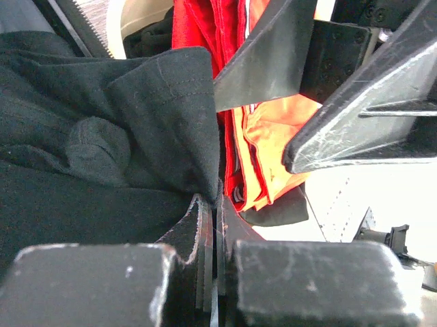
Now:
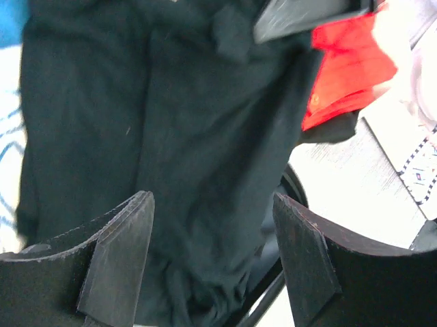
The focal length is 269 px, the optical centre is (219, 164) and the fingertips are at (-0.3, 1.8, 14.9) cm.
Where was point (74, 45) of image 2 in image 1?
out of view
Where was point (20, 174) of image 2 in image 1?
out of view
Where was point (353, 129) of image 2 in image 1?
[306, 214]
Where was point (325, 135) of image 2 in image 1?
[279, 220]
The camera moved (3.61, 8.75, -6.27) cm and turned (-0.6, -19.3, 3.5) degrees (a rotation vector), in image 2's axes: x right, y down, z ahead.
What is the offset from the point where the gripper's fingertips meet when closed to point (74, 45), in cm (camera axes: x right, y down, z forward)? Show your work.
In image 1: out of view, so can't triangulate
Depth by eye ≈ 26.6 cm
Right of the camera ≈ -14.5 cm
Down from the camera ≈ -12.0 cm
Offset = (right, down, depth) - fingertips = (-14.5, -12.0, 26.6) - (-0.3, 1.8, 14.9) = (-14.2, -13.8, 11.7) cm
Between the fingers? no
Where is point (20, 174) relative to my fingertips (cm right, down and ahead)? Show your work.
In image 1: out of view, so can't triangulate
Depth by eye ≈ 26.5 cm
Right of the camera ≈ -19.8 cm
Down from the camera ≈ 1.0 cm
Offset = (right, down, depth) - fingertips = (-19.8, 1.0, 26.5) - (-0.3, 1.8, 14.9) = (-19.5, -0.8, 11.6) cm
Between the fingers? no
